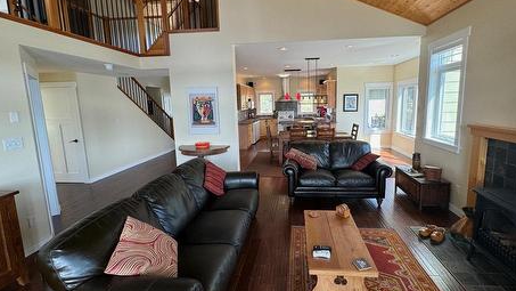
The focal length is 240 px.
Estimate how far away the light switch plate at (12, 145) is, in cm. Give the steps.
Edges: (2, 145), (23, 142)
Physical span ≈ 21.5 cm
Apparent span = sqrt((23 - 2)^2 + (145 - 142)^2) = 21 px
Distance from the camera = focal length * physical span / apparent span = 240 * 21.5 / 21 = 245.7 cm
